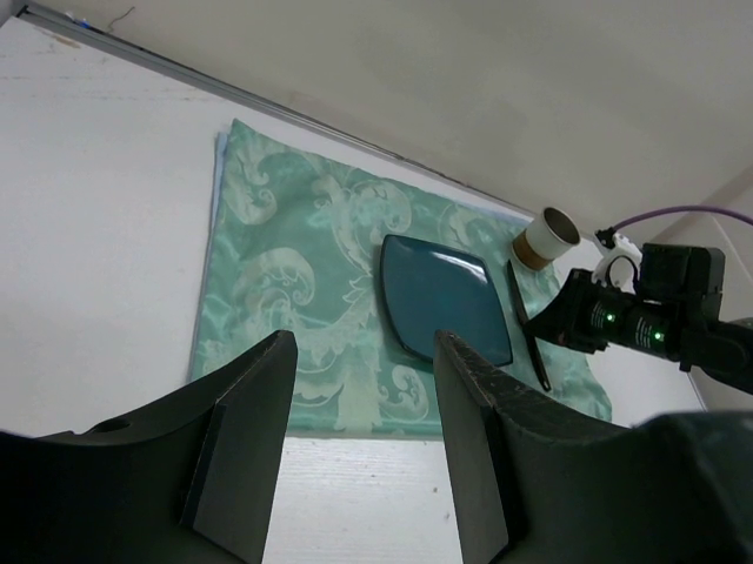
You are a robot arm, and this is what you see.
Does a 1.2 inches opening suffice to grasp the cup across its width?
no
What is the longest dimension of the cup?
4.1 inches
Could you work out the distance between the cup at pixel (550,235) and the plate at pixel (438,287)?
8.7 inches
